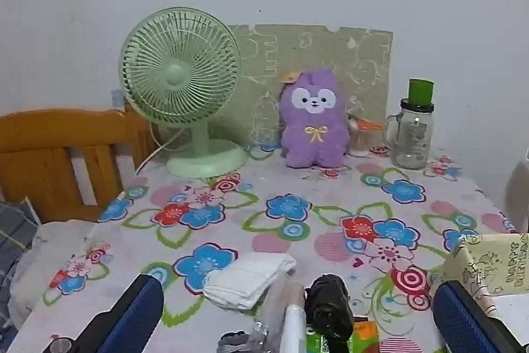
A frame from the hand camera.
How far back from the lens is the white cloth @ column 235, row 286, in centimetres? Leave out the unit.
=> 32.0
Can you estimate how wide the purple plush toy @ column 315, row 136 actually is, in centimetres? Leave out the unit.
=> 13.4
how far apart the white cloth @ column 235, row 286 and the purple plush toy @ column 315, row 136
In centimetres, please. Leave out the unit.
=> 38.9
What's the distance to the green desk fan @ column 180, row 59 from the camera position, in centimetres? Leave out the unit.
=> 47.2
